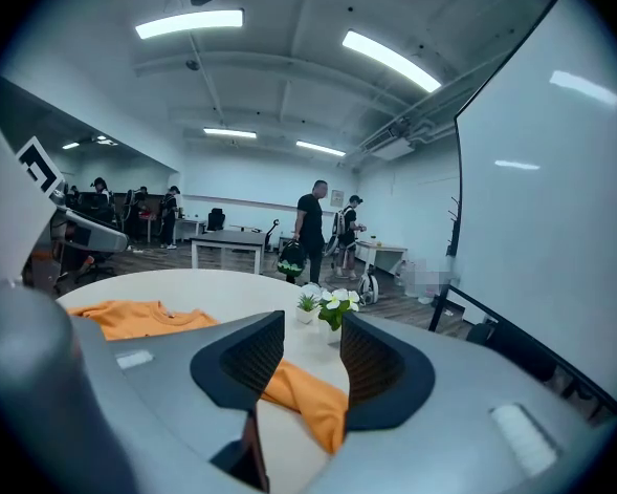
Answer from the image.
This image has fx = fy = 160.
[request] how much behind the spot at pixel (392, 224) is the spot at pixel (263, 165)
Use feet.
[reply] The spot at pixel (263, 165) sits deeper in the scene than the spot at pixel (392, 224), by 2.9 feet.
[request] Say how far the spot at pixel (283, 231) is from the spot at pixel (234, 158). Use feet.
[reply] The Euclidean distance from the spot at pixel (283, 231) to the spot at pixel (234, 158) measures 8.8 feet.
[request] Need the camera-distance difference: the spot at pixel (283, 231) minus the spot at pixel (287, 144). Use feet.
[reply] The range offset of the spot at pixel (283, 231) beyond the spot at pixel (287, 144) is 3.1 feet.
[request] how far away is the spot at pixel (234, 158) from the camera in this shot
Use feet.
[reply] In camera coordinates, the spot at pixel (234, 158) has a depth of 13.5 feet.
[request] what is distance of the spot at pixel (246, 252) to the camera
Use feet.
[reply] The distance between the lens and the spot at pixel (246, 252) is 14.3 feet.
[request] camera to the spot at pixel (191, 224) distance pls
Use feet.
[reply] The z-distance from the camera to the spot at pixel (191, 224) is 13.7 feet.
